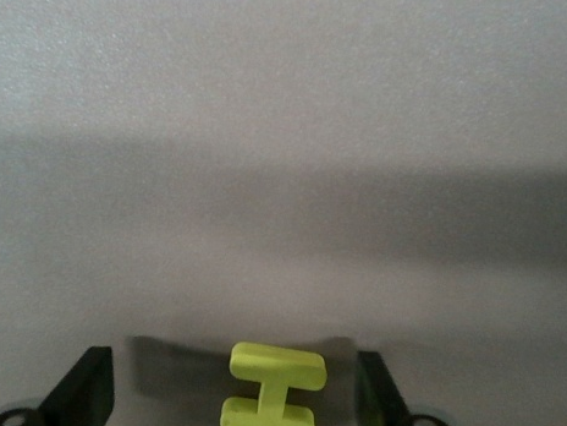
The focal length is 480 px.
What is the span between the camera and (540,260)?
0.521 ft

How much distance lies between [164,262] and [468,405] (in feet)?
0.378

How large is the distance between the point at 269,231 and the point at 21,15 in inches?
4.01

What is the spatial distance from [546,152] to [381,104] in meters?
0.055

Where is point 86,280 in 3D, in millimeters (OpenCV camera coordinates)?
(-66, 22, 155)

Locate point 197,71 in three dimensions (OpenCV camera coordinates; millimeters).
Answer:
(-27, -44, 144)

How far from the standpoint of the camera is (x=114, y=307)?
0.157 m

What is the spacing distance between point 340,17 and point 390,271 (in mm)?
82

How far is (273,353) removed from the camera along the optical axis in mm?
157

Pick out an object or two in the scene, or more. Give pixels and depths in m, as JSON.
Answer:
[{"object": "yellow letter", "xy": [273, 393], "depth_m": 0.154}]

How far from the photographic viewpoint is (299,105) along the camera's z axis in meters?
0.147

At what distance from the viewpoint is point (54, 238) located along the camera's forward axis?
0.498ft

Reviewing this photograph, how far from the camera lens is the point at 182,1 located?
14.0 cm

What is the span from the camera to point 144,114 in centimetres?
14.6

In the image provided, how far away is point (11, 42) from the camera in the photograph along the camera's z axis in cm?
14.1
